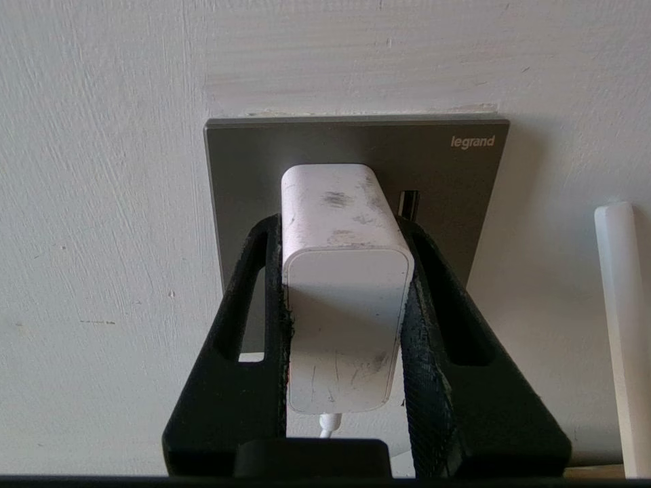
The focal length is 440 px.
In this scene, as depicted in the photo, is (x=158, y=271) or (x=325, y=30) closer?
(x=325, y=30)

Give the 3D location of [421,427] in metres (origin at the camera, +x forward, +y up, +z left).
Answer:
(0.087, -0.036, -0.019)

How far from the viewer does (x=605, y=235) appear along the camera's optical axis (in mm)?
151

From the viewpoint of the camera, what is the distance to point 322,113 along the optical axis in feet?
0.417

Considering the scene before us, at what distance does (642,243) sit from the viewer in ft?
0.537

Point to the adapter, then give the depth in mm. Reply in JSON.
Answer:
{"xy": [344, 284], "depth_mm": 100}

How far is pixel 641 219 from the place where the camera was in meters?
0.158

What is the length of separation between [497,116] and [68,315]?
0.163 metres

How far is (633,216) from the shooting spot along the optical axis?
15.2 centimetres

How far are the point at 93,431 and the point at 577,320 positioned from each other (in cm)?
21.9

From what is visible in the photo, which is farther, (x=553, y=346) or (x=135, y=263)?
(x=553, y=346)

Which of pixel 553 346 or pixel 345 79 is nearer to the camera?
pixel 345 79

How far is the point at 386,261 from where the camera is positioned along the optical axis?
9.8 cm

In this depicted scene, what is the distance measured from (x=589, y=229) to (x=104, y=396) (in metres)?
0.204

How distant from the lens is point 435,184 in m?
0.136

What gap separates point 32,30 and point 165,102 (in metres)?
0.036

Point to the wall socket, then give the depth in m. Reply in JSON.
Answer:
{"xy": [357, 145], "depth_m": 0.127}

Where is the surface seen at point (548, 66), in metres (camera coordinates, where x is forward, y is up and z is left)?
(0.127, 0.050, -0.062)

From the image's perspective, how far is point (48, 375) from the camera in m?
0.176
